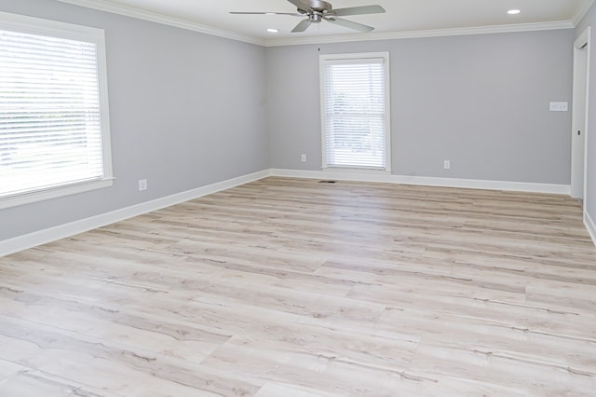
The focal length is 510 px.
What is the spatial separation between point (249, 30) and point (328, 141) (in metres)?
2.19

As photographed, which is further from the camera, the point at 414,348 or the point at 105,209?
the point at 105,209

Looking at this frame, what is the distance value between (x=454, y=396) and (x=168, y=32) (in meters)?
5.47

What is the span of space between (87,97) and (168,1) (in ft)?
4.22

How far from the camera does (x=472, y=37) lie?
7164 mm

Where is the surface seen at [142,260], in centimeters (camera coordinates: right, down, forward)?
(-130, 52, 424)

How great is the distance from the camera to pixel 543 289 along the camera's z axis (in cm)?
341

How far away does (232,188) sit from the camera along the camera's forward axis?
7.69 m

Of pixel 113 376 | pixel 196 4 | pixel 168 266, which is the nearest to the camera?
pixel 113 376

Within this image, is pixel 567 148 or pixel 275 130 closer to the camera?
pixel 567 148

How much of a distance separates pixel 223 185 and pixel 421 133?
10.1 ft

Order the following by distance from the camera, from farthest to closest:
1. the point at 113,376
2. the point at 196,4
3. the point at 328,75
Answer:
the point at 328,75
the point at 196,4
the point at 113,376

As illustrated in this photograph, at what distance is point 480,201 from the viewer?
21.1 ft

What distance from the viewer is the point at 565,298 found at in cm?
324

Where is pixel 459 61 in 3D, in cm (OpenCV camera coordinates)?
(232, -198, 731)

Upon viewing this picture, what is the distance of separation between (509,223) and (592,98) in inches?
55.8

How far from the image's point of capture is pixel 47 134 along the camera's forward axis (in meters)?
4.78

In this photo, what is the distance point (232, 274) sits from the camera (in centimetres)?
385

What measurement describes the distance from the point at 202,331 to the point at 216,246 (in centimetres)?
178

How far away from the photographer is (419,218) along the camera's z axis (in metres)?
5.59

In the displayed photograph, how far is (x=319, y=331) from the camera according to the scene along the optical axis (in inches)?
113

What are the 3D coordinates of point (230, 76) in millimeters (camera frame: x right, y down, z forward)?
(-1011, -1820, 7609)

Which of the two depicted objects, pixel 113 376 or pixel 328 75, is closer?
pixel 113 376
